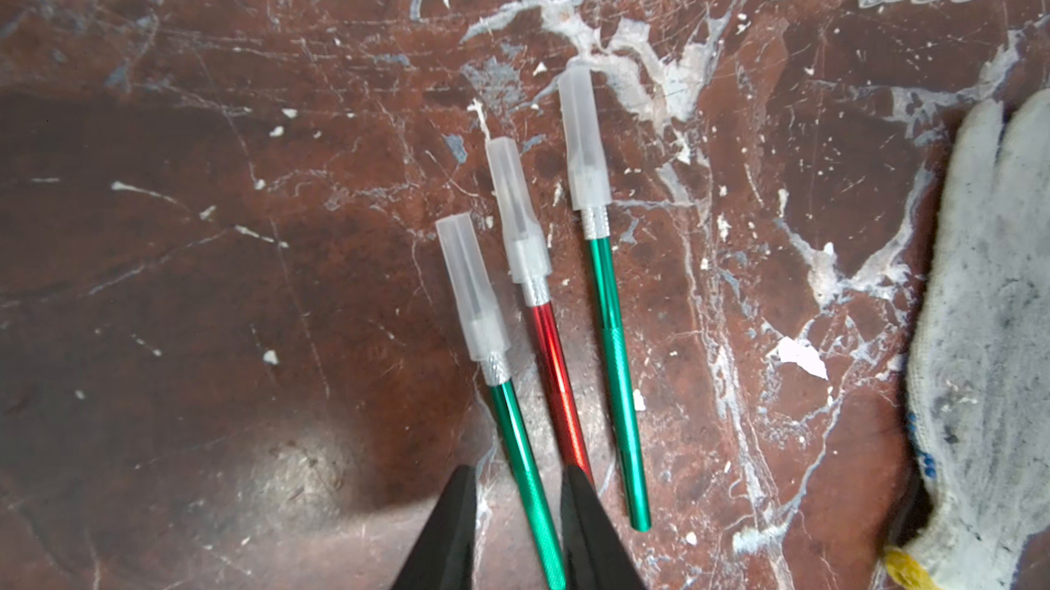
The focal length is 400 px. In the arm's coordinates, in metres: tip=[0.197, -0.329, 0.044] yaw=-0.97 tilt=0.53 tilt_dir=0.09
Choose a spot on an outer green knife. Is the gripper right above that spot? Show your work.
Outer green knife: at (508, 417)
Where the gripper would land: (488, 427)
Offset right in the picture ≈ 0.005 m
Offset up in the picture ≈ 0.005 m
Picture right, in the arm's axes = (cos(yaw), sin(yaw)) = (cos(-0.97), sin(-0.97)) = (0.565, -0.825)
Picture up, in the arm's axes = (-sin(yaw), cos(yaw)) = (0.825, 0.565)
Move = offset right * picture right + offset up * picture up = 0.005 * (0.565, -0.825) + 0.005 * (0.825, 0.565) = (0.007, -0.001) m
Target = tip + move = (0.197, -0.329) + (0.007, -0.001) = (0.204, -0.330) m
Length of the move = sqrt(0.007^2 + (-0.001)^2) = 0.007 m
Lined up (within 0.02 m)? 0.007 < 0.02, so yes
